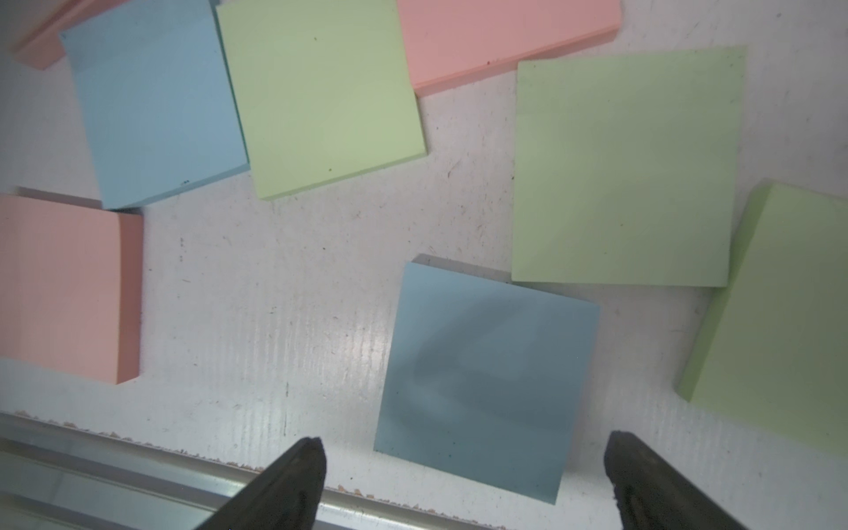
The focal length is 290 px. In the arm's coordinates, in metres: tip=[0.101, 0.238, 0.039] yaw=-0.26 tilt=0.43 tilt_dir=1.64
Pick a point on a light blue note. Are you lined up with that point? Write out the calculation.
Light blue note: pixel (493, 345)
Where the gripper would land: (460, 411)
Gap right in the image ≈ 0.013 m
Gap up in the image ≈ 0.024 m
Image right, in the arm's axes = (cos(yaw), sin(yaw)) = (cos(-0.26), sin(-0.26)) = (0.966, -0.257)
Image up, in the arm's axes = (-sin(yaw), cos(yaw)) = (0.257, 0.966)
Move = gap right × image right + gap up × image up = 0.013 × (0.966, -0.257) + 0.024 × (0.257, 0.966) = (0.019, 0.020) m
Goal = tip + move = (0.101, 0.238) + (0.019, 0.020) = (0.120, 0.258) m
Length of the move = √(0.019² + 0.020²) = 0.028 m
Lined up (within 0.02 m)? 0.028 ≥ 0.02, so no
